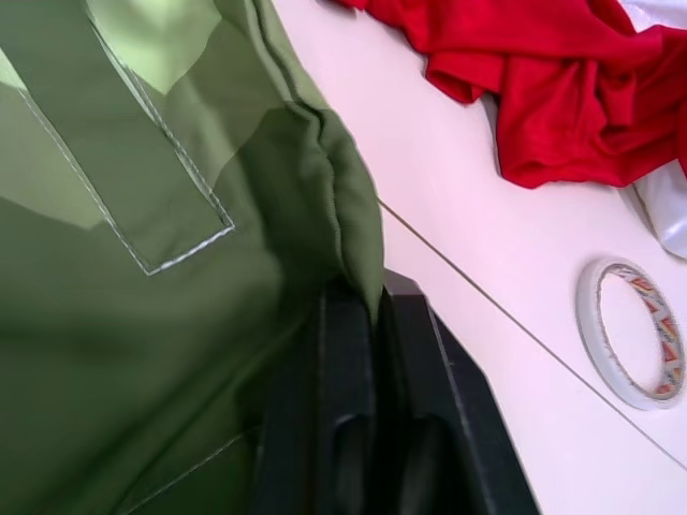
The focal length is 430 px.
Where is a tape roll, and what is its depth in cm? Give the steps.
Pixel: (663, 396)
Opposite edges: (603, 260), (657, 408)
Size in pixels = √((657 − 603)² + (408 − 260)²) = 158 px
True size ≈ 9.3 cm
Distance = focal length × true size ÷ size in pixels = 430 × 9.3 ÷ 158 = 25.3 cm
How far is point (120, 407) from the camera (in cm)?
8.3
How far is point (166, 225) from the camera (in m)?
0.10
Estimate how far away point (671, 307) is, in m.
0.31
